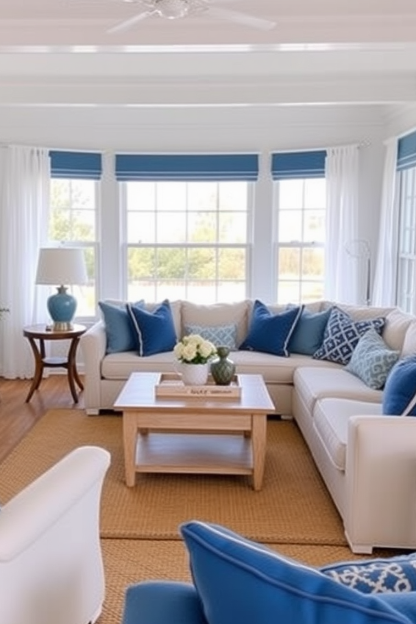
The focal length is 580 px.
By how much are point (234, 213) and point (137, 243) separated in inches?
42.6

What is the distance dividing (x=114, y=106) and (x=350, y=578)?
4.68m

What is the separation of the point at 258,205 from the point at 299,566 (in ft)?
17.5

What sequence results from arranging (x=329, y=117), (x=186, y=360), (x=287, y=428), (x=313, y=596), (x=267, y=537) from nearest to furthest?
(x=313, y=596), (x=267, y=537), (x=186, y=360), (x=287, y=428), (x=329, y=117)

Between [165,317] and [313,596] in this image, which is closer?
[313,596]

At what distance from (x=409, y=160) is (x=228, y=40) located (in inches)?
99.8

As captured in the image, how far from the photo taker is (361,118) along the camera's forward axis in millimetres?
5796

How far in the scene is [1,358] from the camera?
5967 millimetres

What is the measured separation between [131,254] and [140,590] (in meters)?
5.18

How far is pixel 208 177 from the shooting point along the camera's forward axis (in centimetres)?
592

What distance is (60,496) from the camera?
1.84m

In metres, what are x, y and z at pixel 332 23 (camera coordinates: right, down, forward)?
(0.67, -1.55, 3.12)

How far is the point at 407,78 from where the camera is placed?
4.76 meters

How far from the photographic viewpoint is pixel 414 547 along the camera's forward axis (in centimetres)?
275

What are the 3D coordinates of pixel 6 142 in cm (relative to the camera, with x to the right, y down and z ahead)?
(-202, -170, 572)

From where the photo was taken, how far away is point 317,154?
19.1ft

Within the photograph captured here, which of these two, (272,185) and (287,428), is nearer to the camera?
(287,428)

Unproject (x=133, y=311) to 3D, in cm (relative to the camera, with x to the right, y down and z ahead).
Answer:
(-63, -1, 490)

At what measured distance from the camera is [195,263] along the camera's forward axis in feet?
20.3

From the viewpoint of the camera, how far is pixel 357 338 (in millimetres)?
4607

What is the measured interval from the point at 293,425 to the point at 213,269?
2197mm

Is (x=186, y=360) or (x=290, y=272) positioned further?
(x=290, y=272)

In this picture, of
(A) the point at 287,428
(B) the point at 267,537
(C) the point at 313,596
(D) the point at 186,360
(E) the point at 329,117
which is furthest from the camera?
(E) the point at 329,117
